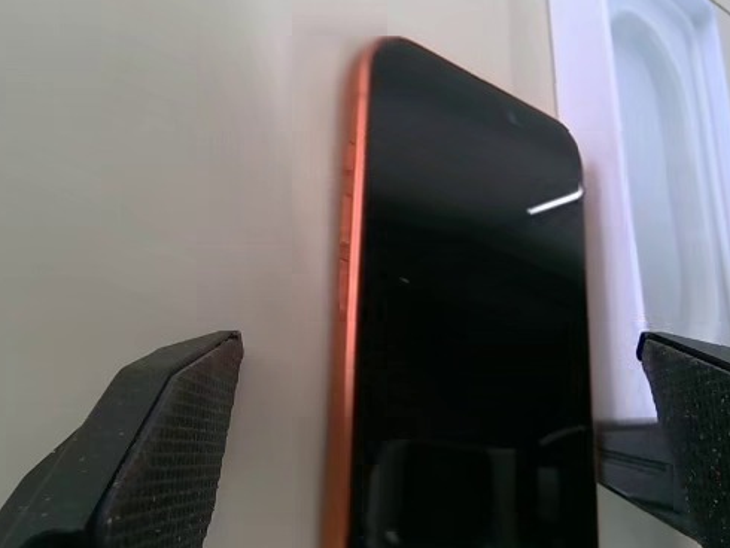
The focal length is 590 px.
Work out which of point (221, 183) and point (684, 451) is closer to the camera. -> point (684, 451)
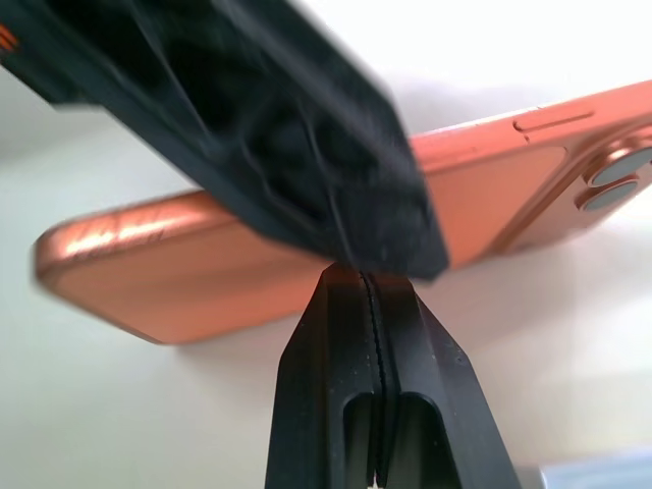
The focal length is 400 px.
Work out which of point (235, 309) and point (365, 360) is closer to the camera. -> point (365, 360)
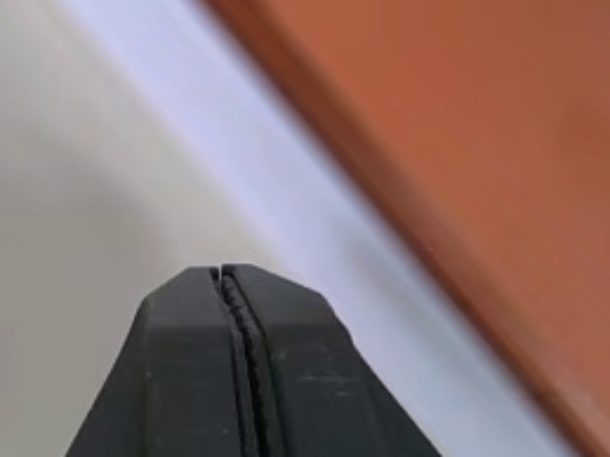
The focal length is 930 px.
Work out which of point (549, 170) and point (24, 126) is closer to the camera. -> point (24, 126)
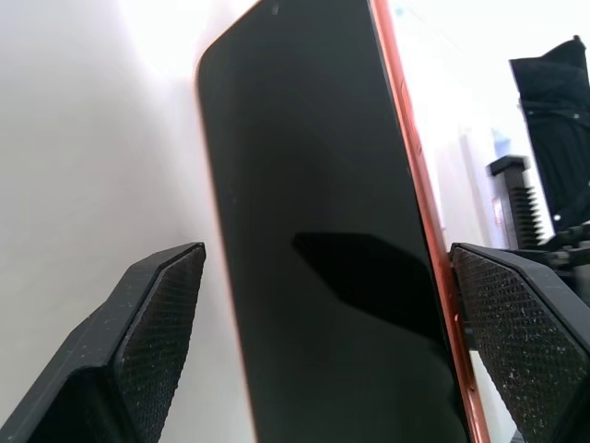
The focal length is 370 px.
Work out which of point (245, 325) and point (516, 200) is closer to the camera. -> point (245, 325)
